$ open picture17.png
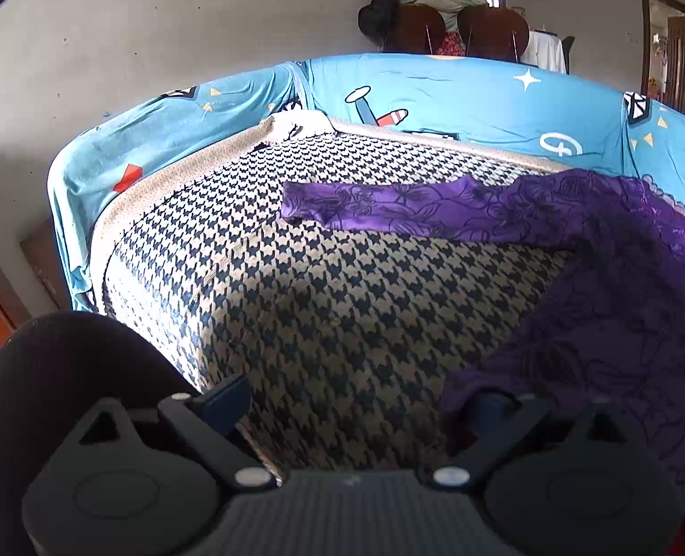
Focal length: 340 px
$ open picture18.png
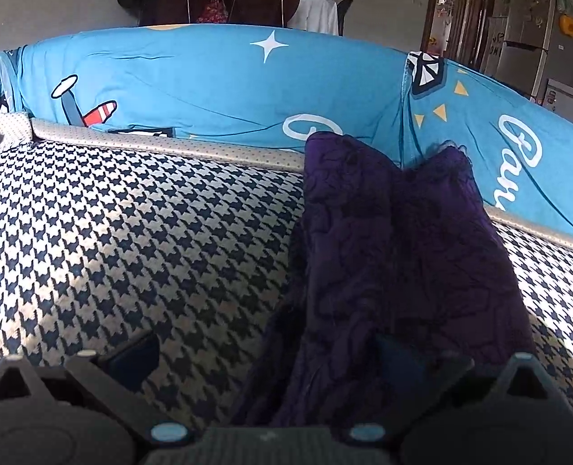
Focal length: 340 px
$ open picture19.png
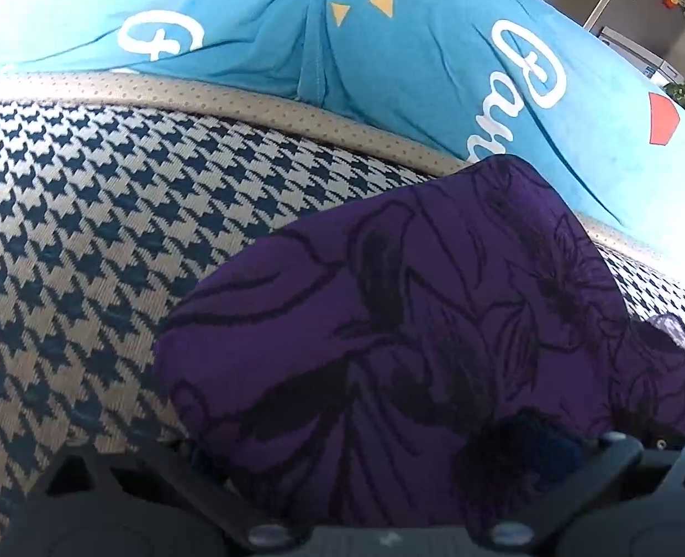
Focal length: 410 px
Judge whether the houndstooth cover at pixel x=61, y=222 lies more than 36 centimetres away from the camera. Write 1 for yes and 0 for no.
0
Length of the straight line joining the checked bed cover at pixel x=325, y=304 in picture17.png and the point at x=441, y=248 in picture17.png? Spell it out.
Thirteen centimetres
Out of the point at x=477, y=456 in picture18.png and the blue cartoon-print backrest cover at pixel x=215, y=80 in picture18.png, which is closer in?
The point at x=477, y=456 in picture18.png
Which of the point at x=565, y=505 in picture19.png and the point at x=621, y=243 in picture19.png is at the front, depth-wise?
The point at x=565, y=505 in picture19.png
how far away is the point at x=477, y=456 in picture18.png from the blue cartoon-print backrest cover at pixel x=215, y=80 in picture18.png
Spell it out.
Forty-six centimetres
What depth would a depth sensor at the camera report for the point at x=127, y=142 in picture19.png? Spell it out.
Twenty-three centimetres
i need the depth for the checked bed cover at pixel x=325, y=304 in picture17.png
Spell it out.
Twenty-eight centimetres
